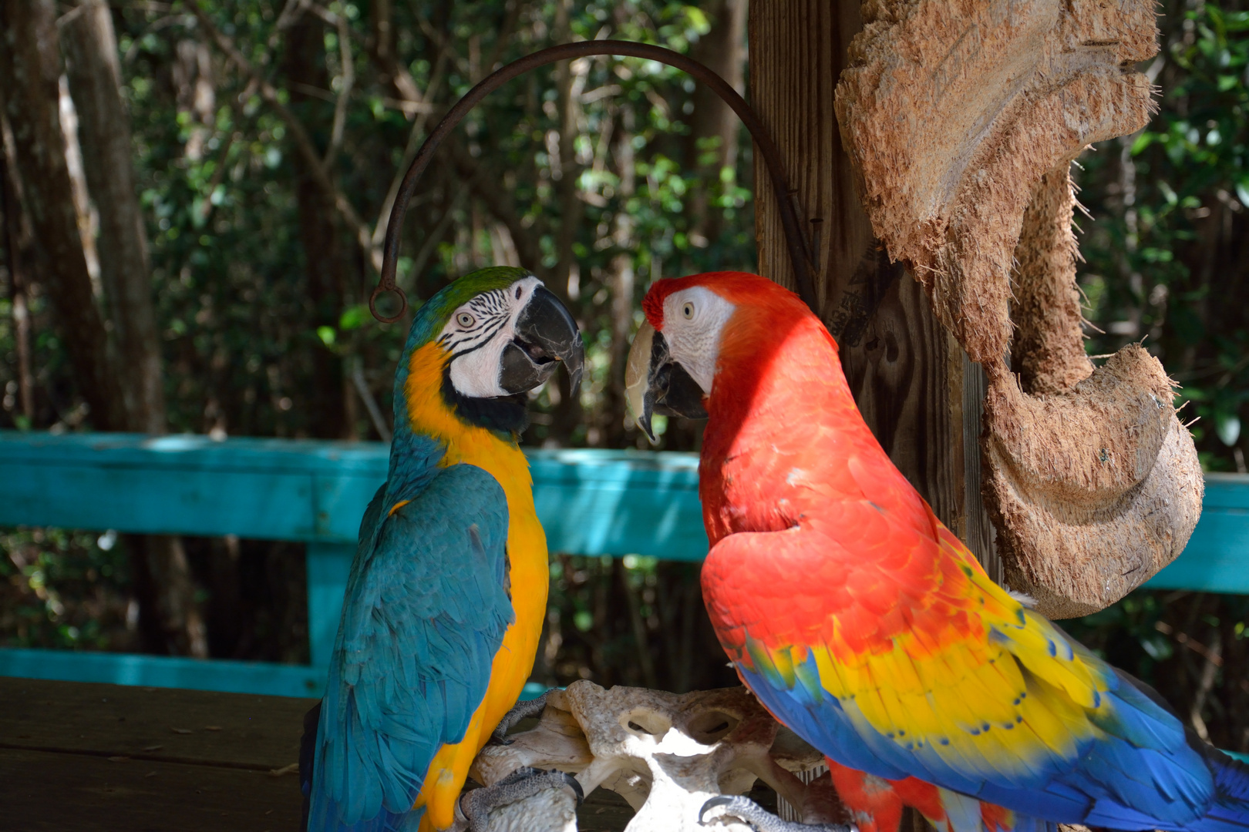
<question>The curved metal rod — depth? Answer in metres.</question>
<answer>From the look of it, the curved metal rod is 0.799 m from the camera.</answer>
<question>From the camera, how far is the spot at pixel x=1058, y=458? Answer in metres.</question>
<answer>From the look of it, the spot at pixel x=1058, y=458 is 0.813 m from the camera.</answer>
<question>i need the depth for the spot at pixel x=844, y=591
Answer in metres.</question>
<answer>The camera sees the spot at pixel x=844, y=591 at a depth of 0.692 m.</answer>
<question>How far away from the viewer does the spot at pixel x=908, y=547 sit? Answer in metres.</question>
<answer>The spot at pixel x=908, y=547 appears at a camera distance of 0.711 m.</answer>
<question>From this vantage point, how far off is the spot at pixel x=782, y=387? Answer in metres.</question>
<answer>The spot at pixel x=782, y=387 sits 0.747 m from the camera.</answer>
